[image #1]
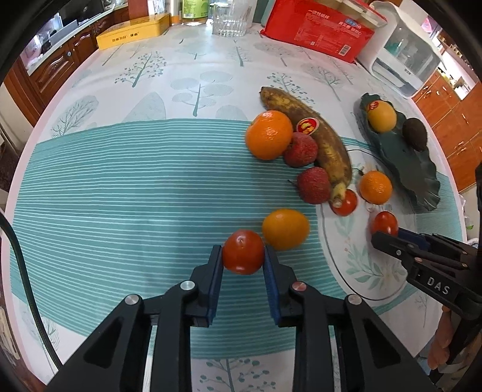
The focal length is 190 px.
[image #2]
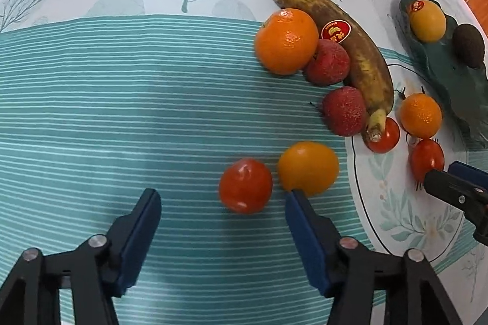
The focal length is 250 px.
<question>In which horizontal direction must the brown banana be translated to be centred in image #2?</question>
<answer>Left</answer>
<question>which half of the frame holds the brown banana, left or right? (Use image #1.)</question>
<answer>Right</answer>
